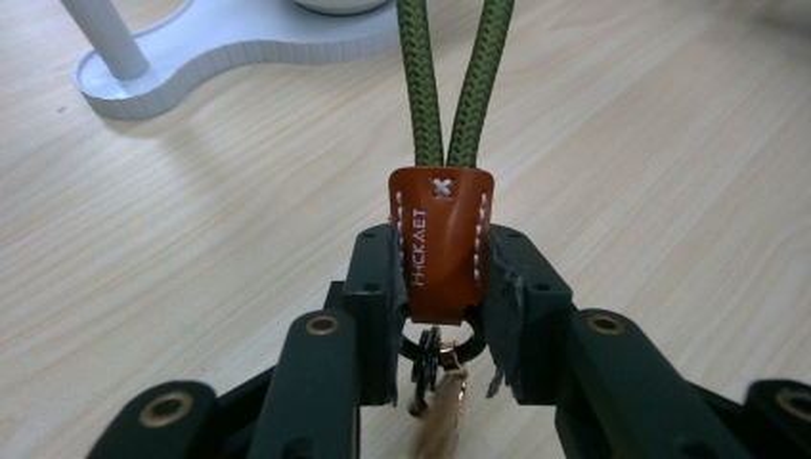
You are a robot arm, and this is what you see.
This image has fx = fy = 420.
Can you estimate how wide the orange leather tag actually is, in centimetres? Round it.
2

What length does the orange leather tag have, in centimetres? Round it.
4

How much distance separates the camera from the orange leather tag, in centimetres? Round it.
10

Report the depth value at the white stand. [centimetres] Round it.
23

